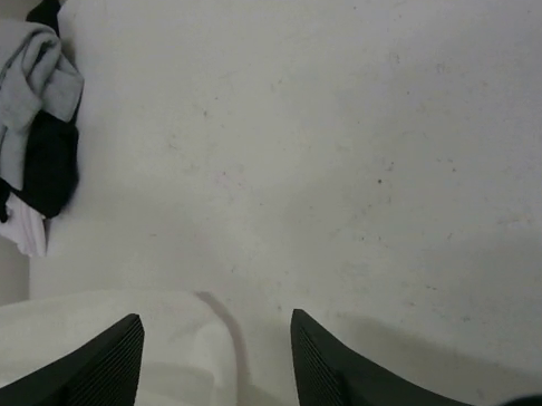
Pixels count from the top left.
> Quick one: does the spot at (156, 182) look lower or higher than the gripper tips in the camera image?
higher
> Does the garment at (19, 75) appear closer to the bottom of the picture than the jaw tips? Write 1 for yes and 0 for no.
0
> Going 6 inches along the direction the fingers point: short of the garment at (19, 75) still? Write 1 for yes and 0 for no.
1
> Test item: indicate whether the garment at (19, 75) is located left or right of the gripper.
left
